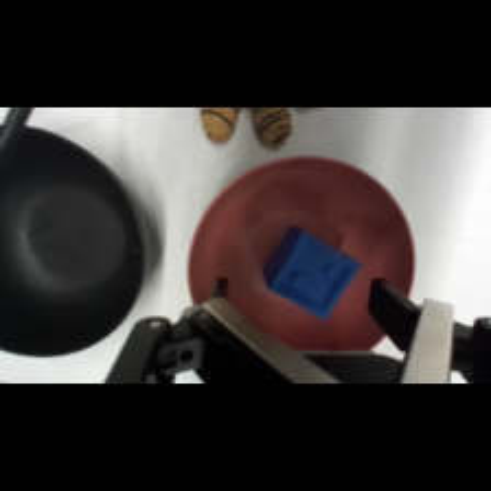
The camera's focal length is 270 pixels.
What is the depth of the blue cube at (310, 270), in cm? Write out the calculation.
Physical span ≈ 5.0 cm
Endpoints: (294, 301), (325, 245)
Span in the image = √((325 - 294)² + (301 - 245)²) = 64 px
Distance = focal length · physical span / span in the image = 270 · 5.0 / 64 = 21.1 cm
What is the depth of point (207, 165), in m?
0.24
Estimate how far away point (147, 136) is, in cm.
23.4
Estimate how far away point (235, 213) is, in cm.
23.2
